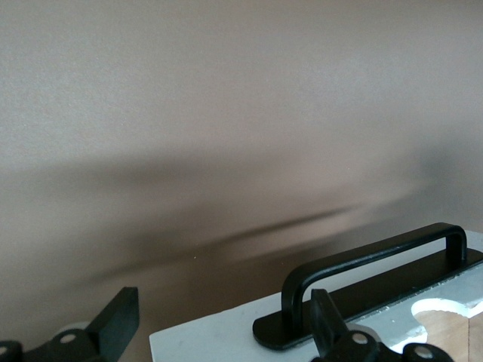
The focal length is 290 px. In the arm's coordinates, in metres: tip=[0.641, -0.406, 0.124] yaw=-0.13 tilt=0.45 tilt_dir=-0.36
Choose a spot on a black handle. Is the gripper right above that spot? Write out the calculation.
Black handle: at (319, 269)
Where the gripper would land: (175, 227)
Gap right in the picture ≈ 0.060 m
Gap up in the picture ≈ 0.005 m, ignoring height (the point only appears below the landing spot because of the viewpoint)
Picture right, in the arm's axes = (cos(yaw), sin(yaw)) = (cos(-0.13), sin(-0.13)) = (0.992, -0.130)
Picture up, in the arm's axes = (-sin(yaw), cos(yaw)) = (0.130, 0.992)
Move = gap right × picture right + gap up × picture up = 0.060 × (0.992, -0.130) + 0.005 × (0.130, 0.992) = (0.060, -0.003) m
Goal = tip + move = (0.641, -0.406) + (0.060, -0.003) = (0.701, -0.409) m
Length of the move = √(0.060² + (-0.003)²) = 0.060 m
Lined up (within 0.02 m)? 0.060 ≥ 0.02, so no
